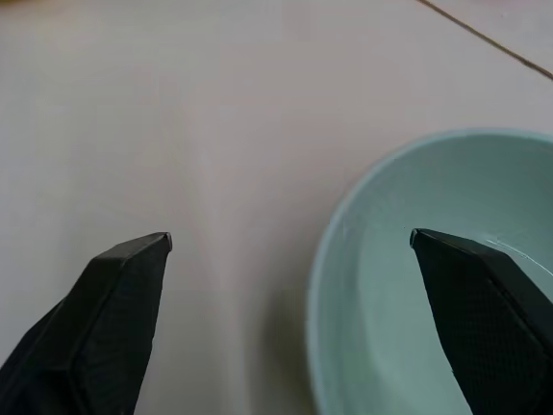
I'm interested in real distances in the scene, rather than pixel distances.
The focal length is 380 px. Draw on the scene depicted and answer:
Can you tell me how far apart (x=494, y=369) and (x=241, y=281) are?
0.09 meters

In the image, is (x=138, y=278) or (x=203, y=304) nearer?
(x=138, y=278)

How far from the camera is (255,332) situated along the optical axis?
13.4 centimetres

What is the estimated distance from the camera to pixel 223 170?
0.564 feet

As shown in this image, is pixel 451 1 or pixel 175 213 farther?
pixel 451 1

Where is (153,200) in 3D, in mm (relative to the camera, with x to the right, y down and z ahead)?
(-52, -3, 161)

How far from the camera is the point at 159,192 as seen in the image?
16.3 centimetres

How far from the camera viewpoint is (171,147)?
0.17 meters

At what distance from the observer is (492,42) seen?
0.23 meters

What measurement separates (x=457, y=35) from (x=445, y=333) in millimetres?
214

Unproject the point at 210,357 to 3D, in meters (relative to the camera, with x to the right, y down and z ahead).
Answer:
(-0.023, 0.052, 0.129)

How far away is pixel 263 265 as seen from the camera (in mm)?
148

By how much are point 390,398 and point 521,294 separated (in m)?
0.07

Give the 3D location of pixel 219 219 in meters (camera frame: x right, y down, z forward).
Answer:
(-0.024, 0.005, 0.160)

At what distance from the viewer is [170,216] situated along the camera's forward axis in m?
0.16

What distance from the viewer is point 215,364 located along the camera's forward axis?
128mm

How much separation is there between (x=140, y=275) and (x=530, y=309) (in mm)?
73

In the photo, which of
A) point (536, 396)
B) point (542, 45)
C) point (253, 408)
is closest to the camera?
point (536, 396)

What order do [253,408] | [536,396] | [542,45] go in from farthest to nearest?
1. [542,45]
2. [253,408]
3. [536,396]

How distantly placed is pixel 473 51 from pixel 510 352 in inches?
8.60

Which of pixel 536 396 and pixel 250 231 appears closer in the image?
pixel 536 396

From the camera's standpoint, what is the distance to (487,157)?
124mm
